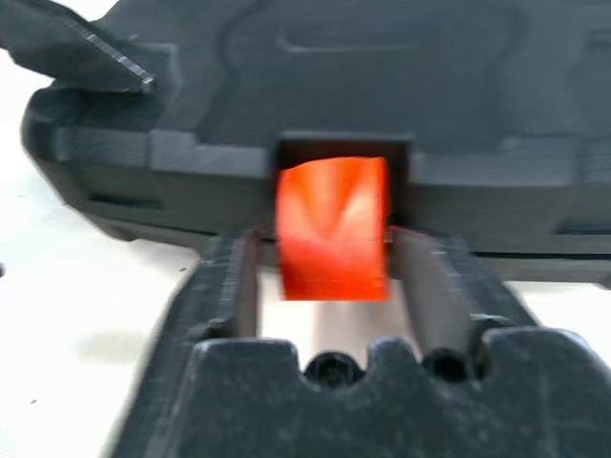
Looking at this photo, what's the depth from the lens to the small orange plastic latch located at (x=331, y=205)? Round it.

Approximately 9cm.

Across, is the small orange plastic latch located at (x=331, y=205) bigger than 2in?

nope

